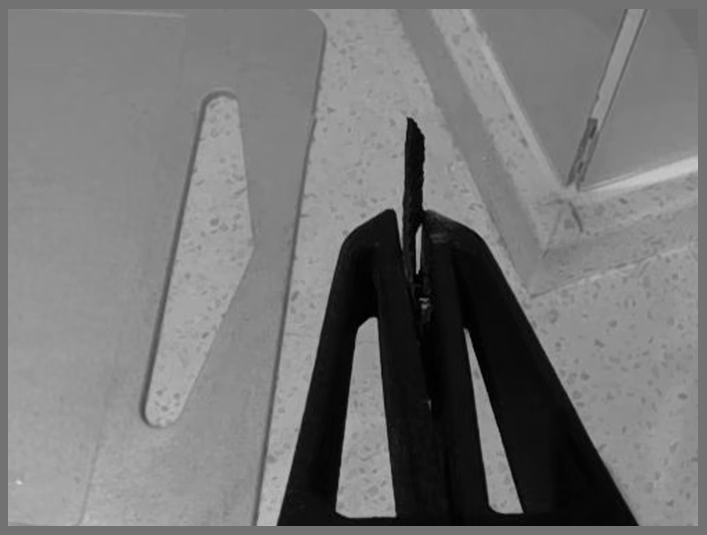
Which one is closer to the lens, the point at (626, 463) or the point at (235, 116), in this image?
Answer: The point at (626, 463).
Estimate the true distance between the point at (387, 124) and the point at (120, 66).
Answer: Around 12.5 centimetres.
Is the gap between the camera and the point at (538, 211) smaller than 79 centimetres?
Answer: Yes.
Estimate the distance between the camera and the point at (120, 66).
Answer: Around 40.7 centimetres.
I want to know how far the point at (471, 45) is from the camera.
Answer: Around 36.0 centimetres.
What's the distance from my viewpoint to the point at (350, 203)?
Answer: Around 37.7 centimetres.
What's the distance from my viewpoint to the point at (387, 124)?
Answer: Around 39.5 centimetres.
